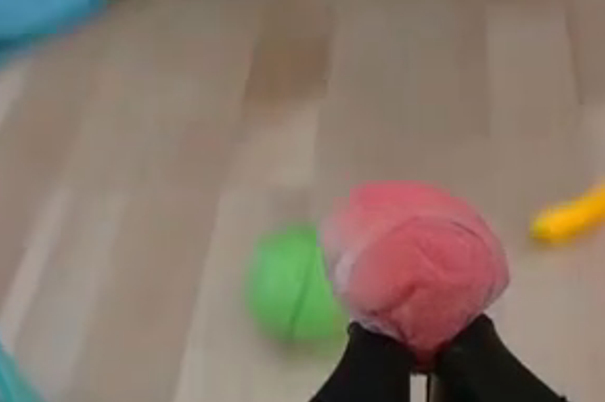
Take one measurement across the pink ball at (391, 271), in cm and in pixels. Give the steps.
True span ≈ 2.5 cm
Opposite edges: (347, 309), (471, 206)
Apparent span = √((471 − 347)² + (309 − 206)²) = 161 px
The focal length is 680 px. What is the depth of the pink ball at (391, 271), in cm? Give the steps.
Depth = focal length × true span / apparent span = 680 × 2.5 / 161 = 10.6 cm
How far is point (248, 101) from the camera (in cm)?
38.7
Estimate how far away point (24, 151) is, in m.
0.376
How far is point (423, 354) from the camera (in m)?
0.091
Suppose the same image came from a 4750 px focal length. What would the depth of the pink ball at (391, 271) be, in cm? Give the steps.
Depth = focal length × true span / apparent span = 4750 × 2.5 / 161 = 73.8 cm
